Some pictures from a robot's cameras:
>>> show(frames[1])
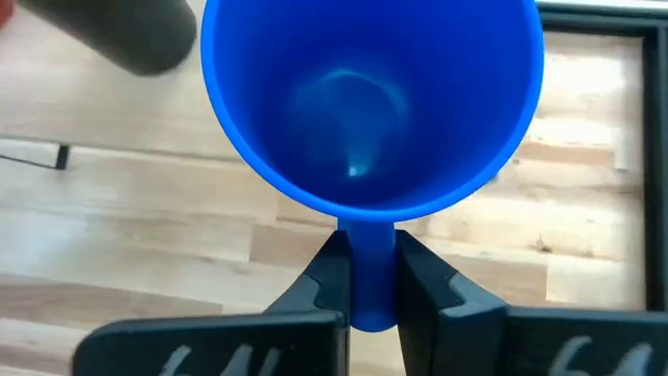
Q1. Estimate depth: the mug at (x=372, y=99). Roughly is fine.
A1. 157 mm

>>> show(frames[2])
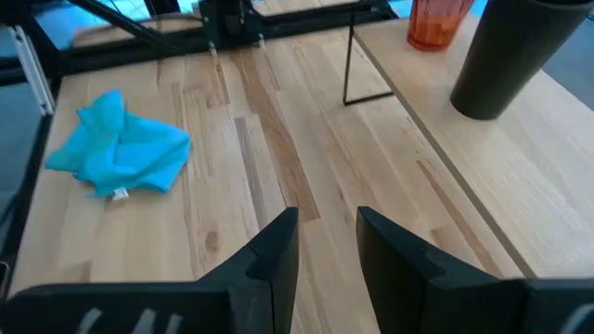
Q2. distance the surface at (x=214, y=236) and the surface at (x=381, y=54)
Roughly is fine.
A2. 339 mm

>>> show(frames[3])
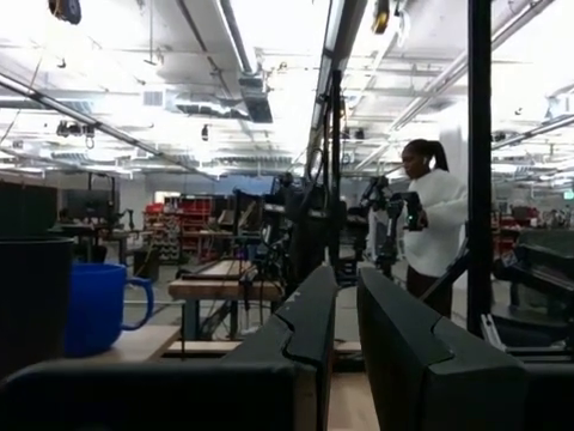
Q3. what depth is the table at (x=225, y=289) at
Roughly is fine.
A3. 1800 mm

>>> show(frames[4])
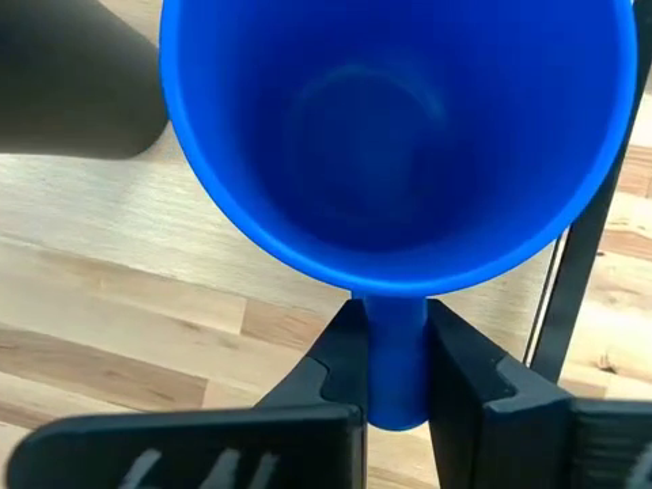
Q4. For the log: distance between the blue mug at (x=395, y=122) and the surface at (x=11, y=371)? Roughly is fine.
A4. 417 mm

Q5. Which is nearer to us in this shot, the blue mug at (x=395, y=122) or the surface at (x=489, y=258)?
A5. the surface at (x=489, y=258)

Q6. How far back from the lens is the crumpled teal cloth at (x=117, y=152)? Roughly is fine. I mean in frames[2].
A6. 457 mm

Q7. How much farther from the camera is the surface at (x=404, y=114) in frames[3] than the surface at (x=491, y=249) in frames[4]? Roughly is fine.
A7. 5019 mm

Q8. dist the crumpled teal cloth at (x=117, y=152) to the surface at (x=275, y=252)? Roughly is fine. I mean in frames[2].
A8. 477 mm

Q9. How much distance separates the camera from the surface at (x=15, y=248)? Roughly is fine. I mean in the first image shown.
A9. 361 mm

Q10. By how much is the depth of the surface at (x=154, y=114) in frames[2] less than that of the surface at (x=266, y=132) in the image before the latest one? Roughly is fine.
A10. 5124 mm

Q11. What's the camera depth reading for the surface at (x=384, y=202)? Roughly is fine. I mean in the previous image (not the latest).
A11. 667 mm

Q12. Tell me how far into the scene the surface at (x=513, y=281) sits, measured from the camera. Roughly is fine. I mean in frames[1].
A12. 324 mm

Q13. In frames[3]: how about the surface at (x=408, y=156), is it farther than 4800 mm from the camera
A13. no

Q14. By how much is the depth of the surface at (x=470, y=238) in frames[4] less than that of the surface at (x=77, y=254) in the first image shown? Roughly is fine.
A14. 259 mm

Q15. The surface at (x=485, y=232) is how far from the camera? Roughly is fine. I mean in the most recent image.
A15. 91 mm

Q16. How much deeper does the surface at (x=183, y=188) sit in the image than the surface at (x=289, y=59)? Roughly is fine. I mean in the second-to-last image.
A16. 1730 mm

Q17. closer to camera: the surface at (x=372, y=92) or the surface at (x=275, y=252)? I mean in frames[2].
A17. the surface at (x=275, y=252)

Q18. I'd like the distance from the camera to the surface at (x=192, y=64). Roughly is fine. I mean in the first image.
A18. 215 mm

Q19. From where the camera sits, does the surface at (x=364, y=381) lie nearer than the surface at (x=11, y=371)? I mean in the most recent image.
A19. yes

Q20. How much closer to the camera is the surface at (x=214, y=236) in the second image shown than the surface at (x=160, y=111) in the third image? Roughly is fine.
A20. 4987 mm

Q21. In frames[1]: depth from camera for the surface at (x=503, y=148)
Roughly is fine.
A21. 77 mm

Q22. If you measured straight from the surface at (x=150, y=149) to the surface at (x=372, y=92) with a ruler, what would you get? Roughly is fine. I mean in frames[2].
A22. 407 mm

